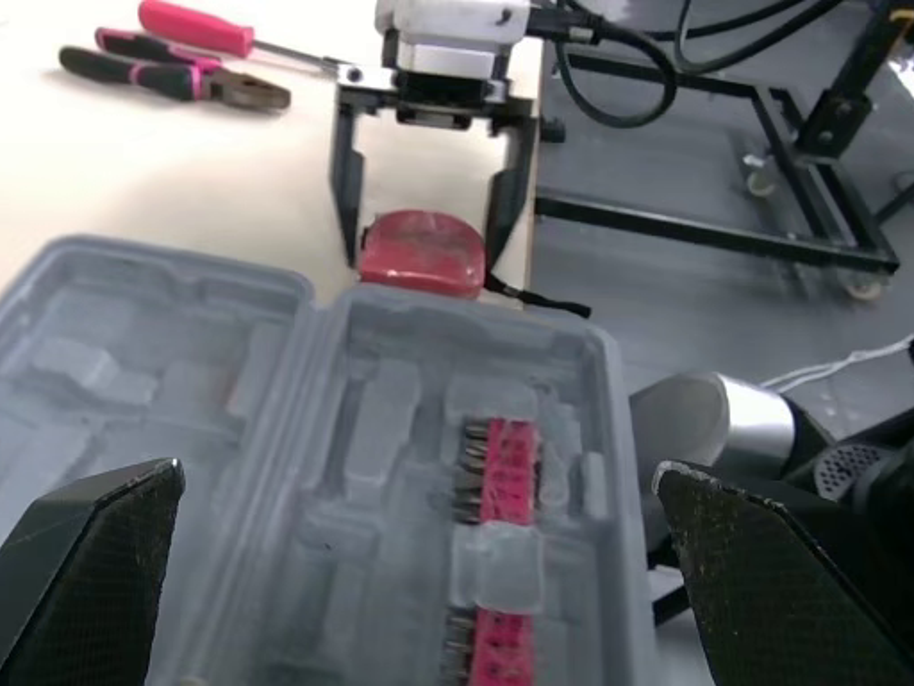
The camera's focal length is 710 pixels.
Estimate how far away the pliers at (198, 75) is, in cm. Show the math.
Physical size ≈ 14.5 cm
Edges: (72, 46), (289, 97)
Size in the image = sqrt((289 - 72)^2 + (97 - 46)^2) = 223 px
Depth = focal length * physical size / size in the image = 710 * 14.5 / 223 = 46.2 cm
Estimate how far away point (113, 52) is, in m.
0.478
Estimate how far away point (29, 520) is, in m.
0.072
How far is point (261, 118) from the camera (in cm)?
44.2
